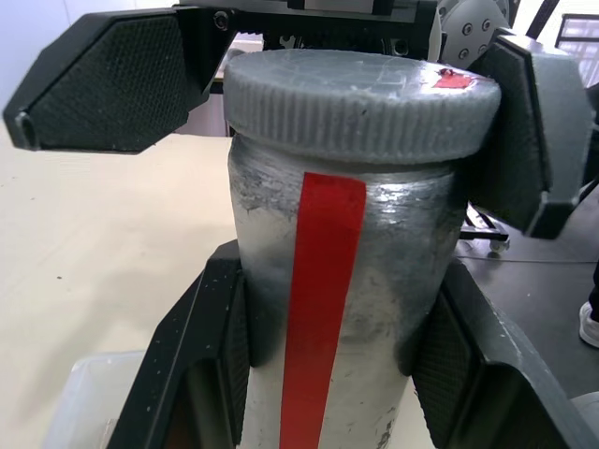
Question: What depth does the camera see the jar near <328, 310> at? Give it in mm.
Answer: 63 mm

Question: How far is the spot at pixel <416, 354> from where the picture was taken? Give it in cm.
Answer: 7.7 cm

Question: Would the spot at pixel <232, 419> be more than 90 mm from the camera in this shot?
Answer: no

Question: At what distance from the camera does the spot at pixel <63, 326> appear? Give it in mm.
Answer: 272 mm

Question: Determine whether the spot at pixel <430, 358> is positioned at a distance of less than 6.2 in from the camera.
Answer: yes

